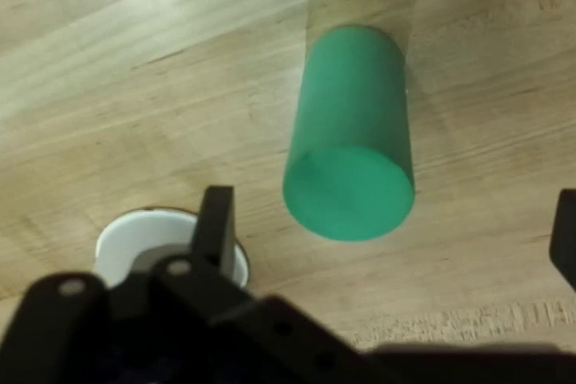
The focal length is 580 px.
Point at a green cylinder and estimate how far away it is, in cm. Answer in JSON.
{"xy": [349, 175], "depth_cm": 16.0}
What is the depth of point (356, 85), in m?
0.182
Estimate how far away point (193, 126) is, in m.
0.264
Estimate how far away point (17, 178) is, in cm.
29.7
